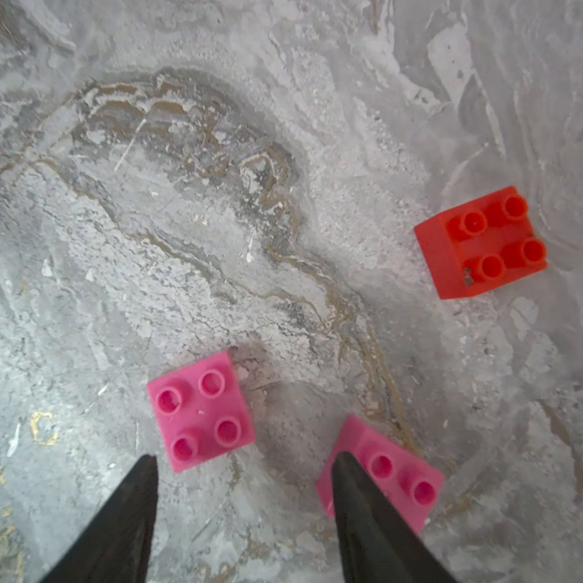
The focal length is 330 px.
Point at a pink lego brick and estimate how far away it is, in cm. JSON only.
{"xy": [200, 405], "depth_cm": 12.1}
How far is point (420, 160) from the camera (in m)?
0.147
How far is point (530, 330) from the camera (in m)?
0.139
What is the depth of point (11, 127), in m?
0.151
